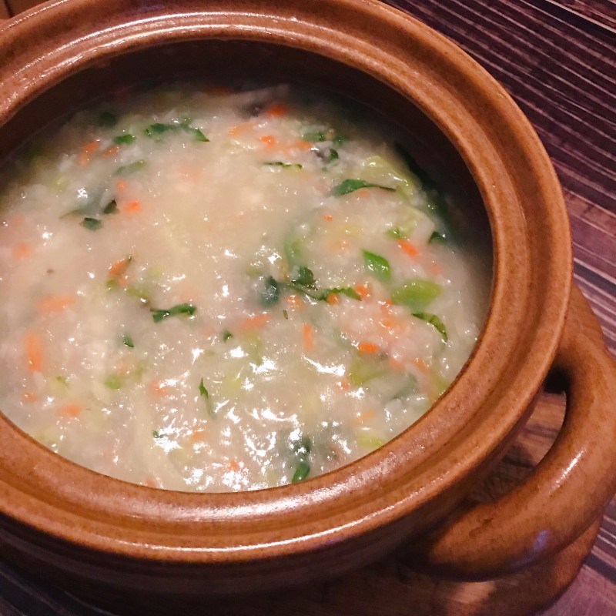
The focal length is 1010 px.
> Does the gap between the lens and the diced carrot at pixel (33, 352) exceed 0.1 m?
yes
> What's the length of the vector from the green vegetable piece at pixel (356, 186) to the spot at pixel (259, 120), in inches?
1.9 in or so.
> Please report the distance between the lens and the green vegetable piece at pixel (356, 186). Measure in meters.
The camera is 0.371 m from the green vegetable piece at pixel (356, 186).
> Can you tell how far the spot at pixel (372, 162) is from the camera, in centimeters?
It's 37.8 cm away.
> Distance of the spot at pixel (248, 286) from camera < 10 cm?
no
